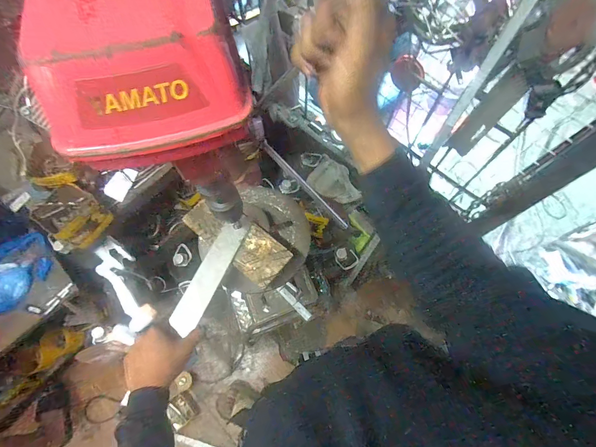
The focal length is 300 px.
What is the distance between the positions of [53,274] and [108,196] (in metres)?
0.518

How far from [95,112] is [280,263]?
0.422 metres

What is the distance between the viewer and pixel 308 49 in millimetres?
278

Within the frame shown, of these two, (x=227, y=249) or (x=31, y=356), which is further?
(x=31, y=356)

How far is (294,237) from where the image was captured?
2.258ft

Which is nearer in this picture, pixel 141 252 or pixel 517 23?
pixel 517 23

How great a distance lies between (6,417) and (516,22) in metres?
1.925

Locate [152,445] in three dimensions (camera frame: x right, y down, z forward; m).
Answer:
(-0.196, 0.301, 0.411)

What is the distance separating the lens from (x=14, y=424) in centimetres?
116.4

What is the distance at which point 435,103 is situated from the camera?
0.920m

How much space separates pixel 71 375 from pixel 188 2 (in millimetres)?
1650

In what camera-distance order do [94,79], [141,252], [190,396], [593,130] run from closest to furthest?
[94,79], [593,130], [141,252], [190,396]

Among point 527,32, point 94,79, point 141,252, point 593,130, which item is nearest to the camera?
point 94,79

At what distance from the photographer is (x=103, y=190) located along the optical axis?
2.675 feet

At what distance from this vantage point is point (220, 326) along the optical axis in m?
1.428

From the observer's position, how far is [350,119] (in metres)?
0.282

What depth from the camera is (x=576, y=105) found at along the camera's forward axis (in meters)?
0.700

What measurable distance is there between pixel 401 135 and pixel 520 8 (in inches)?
22.01

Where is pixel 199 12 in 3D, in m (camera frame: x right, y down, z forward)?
(-0.070, -0.151, 0.218)

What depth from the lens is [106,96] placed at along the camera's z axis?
8.49 inches

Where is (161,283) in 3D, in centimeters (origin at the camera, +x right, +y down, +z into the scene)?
(-52.0, 22.7, 115.7)

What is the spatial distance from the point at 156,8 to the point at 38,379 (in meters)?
1.560

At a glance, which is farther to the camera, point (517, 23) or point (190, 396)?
point (190, 396)
